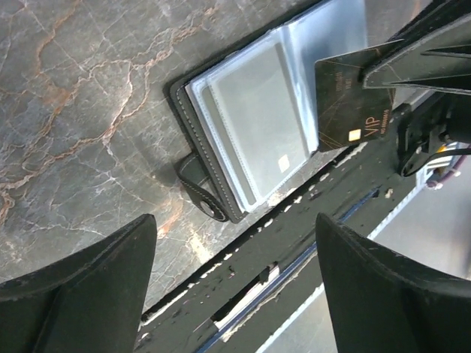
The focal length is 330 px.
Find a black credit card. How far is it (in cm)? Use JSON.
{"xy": [354, 101], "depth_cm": 21.9}
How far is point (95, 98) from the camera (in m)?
0.149
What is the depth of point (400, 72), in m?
0.195
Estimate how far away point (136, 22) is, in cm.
15.0
